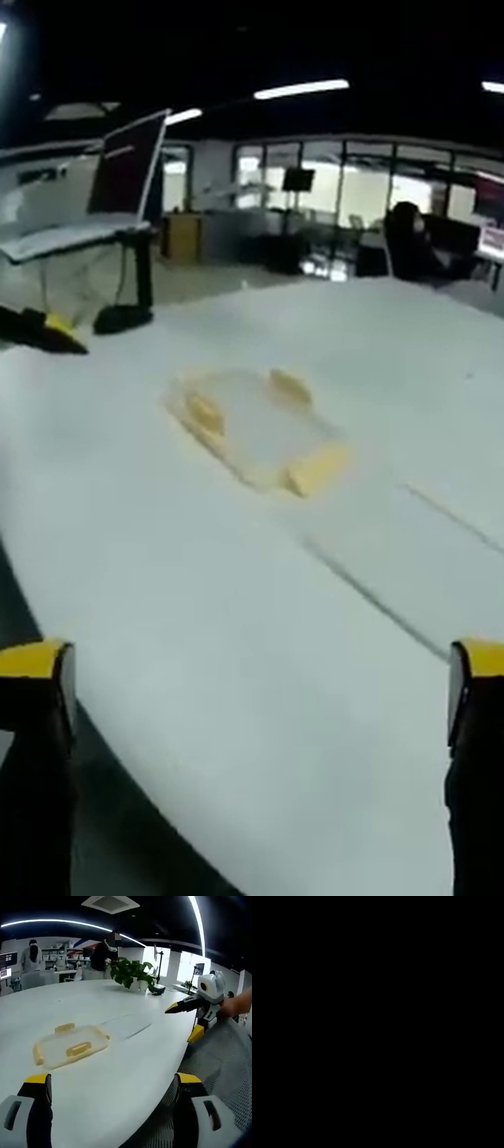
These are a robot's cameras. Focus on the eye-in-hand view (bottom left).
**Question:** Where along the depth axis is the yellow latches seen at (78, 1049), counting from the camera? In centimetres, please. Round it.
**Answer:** 23 centimetres

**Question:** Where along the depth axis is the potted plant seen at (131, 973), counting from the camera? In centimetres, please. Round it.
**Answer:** 82 centimetres

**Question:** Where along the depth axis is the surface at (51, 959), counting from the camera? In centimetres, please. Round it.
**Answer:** 335 centimetres

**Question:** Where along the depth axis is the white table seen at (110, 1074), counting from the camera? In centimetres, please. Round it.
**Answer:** 21 centimetres

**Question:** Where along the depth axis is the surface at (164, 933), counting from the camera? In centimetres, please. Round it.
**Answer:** 379 centimetres

